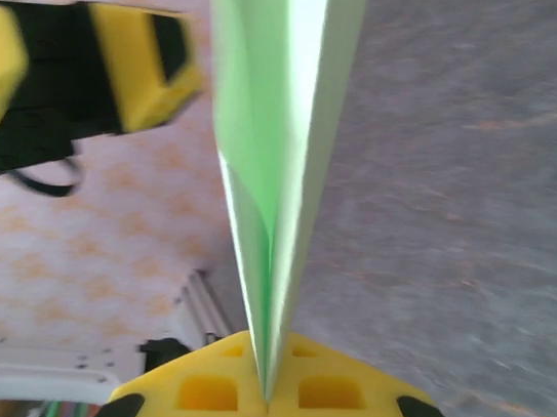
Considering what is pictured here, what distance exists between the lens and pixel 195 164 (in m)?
0.755

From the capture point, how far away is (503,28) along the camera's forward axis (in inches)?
17.42

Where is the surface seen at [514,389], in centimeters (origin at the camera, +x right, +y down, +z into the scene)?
(17.7, 13.6, 30.4)

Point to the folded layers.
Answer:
(277, 111)

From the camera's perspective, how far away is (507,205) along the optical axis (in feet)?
1.189

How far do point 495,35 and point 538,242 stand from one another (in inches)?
9.96

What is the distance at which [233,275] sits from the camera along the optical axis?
2.295ft

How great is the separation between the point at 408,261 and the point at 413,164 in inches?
4.68

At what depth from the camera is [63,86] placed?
0.600 ft

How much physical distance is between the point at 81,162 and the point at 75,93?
1.760ft

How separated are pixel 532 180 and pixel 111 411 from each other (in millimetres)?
387

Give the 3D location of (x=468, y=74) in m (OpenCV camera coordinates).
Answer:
(0.216, -0.153, 0.455)

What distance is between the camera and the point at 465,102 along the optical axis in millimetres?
444

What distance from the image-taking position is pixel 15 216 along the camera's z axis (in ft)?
2.156

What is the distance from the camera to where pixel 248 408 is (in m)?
0.062

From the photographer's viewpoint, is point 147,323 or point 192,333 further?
point 147,323

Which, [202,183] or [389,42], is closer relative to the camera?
[389,42]
